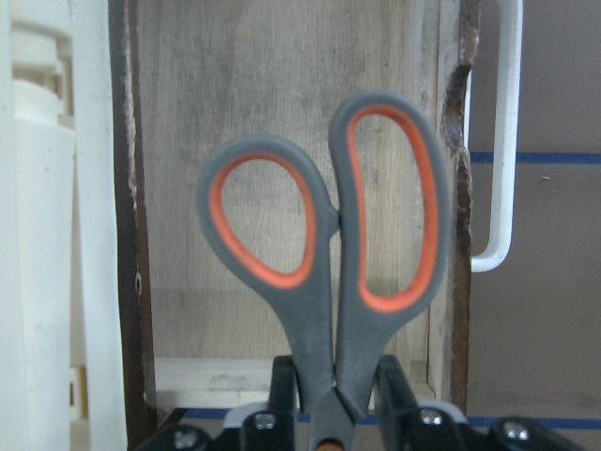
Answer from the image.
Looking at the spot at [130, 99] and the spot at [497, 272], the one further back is the spot at [497, 272].
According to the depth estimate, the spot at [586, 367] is 400mm from the camera.
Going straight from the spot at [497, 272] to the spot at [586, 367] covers 121mm.
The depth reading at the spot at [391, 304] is 143mm.
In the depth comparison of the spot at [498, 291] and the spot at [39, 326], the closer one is the spot at [39, 326].
